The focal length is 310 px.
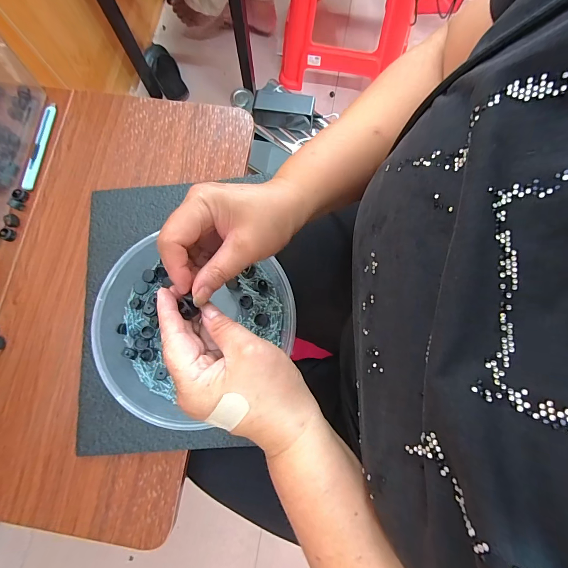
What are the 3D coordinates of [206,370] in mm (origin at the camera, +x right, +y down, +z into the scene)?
(-51, 57, 205)

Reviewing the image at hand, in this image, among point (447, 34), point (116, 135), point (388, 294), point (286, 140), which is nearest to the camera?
point (388, 294)

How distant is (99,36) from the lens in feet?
3.37

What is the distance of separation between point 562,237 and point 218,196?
0.19 metres

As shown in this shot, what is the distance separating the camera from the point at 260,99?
0.68 meters

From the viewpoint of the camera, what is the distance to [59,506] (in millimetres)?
376

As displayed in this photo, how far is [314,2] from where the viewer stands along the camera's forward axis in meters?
0.91

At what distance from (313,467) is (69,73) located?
127.5 cm

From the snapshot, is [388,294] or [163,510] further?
[163,510]

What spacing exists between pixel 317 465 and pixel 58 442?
374mm

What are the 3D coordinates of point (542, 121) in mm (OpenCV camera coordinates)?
(112, -71, 136)

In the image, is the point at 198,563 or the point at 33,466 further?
the point at 198,563

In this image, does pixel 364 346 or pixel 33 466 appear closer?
pixel 364 346

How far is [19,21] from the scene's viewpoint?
81.7cm

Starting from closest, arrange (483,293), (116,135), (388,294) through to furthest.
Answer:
1. (483,293)
2. (388,294)
3. (116,135)

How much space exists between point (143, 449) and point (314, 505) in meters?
0.27

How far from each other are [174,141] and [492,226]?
45.6 centimetres

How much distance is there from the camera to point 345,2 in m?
1.24

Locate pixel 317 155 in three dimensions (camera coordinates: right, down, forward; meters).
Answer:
(0.028, -0.107, 0.261)

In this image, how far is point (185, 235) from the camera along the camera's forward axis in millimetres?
221

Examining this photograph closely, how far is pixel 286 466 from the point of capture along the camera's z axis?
0.20m

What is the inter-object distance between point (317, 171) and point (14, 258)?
0.47m

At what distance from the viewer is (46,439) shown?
0.40 meters
